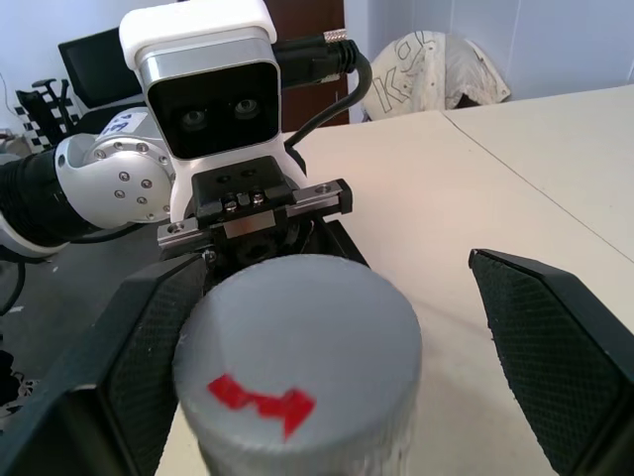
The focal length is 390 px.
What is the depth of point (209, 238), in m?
0.139
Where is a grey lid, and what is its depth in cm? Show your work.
Pixel: (315, 324)
Opposite edges: (175, 373), (420, 354)
Size in the image = √((420 − 175)² + (373 − 354)²) = 246 px
Physical size ≈ 4.5 cm
Distance from the camera = focal length × physical size ÷ size in the image = 390 × 4.5 ÷ 246 = 7.1 cm
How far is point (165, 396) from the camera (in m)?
0.070
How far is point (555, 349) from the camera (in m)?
0.068
